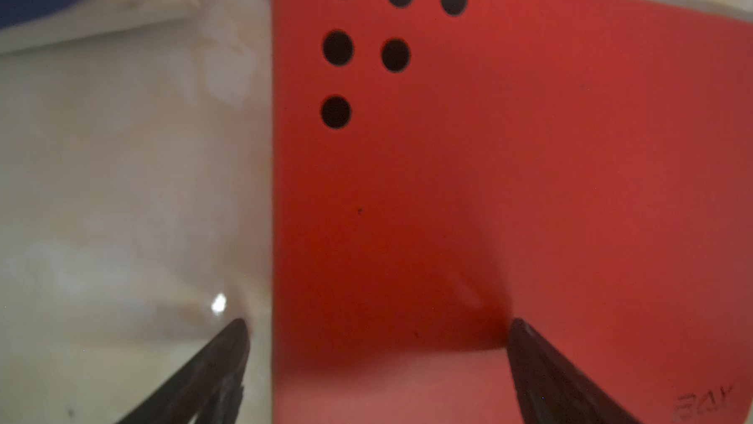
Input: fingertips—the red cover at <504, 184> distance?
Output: approximately 6.5 centimeters
